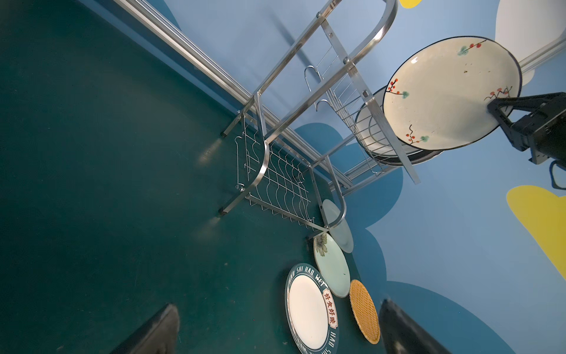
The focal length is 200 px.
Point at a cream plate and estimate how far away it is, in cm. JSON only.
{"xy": [443, 86], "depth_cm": 36.1}
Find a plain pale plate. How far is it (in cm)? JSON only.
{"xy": [340, 232], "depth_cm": 79.6}
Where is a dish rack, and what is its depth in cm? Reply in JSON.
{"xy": [262, 171], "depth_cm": 34.8}
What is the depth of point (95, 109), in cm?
30.7
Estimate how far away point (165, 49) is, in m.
0.449
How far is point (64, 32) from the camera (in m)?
0.325
